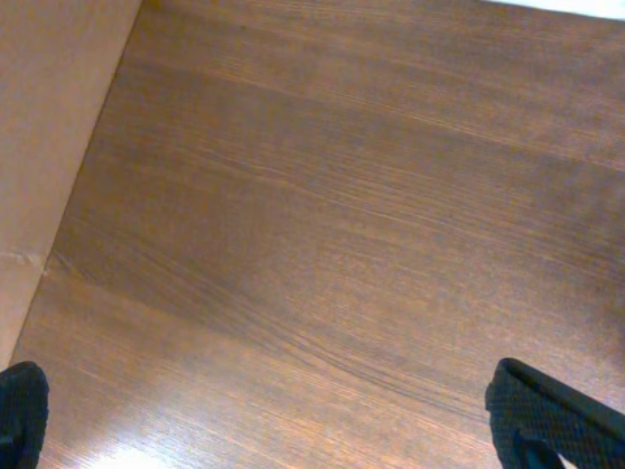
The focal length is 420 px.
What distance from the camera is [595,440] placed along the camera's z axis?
0.238 ft

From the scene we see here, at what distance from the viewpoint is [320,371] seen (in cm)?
42.8

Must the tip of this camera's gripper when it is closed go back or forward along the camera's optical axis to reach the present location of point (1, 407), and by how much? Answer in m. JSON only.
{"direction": "back", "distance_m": 0.025}

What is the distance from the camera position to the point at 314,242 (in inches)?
17.66

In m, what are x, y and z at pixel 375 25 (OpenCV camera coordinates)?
(0.069, -0.232, 0.474)

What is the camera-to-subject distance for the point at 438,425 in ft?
1.33

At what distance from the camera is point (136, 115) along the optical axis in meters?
0.50

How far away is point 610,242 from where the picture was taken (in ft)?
1.34

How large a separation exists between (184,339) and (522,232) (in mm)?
364

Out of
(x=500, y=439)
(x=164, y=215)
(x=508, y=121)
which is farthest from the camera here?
(x=164, y=215)

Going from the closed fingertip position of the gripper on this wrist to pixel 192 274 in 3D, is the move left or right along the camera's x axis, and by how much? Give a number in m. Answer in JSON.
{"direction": "left", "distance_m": 0.127}

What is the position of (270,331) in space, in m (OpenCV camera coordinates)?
(-0.045, 0.102, 0.442)

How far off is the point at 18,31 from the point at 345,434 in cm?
49.6

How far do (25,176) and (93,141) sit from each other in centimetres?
9.9

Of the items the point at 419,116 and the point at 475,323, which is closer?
the point at 475,323

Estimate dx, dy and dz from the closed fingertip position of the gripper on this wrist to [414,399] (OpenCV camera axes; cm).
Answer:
(10.5, 12.5, 31.7)

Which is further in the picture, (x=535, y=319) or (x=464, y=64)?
(x=464, y=64)

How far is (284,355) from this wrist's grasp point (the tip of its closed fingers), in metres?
0.35

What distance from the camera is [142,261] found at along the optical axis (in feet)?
1.55

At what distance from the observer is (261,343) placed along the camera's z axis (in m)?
0.44

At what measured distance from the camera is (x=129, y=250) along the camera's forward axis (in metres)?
0.48

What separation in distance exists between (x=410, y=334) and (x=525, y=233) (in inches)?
5.77

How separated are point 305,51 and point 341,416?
0.40 m

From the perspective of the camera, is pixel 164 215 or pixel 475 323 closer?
pixel 475 323

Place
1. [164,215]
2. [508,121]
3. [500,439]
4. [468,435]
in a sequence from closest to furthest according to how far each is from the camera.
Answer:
[500,439] < [468,435] < [508,121] < [164,215]

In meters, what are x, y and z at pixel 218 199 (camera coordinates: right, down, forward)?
(-0.107, -0.039, 0.471)

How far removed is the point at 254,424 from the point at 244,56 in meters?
0.41
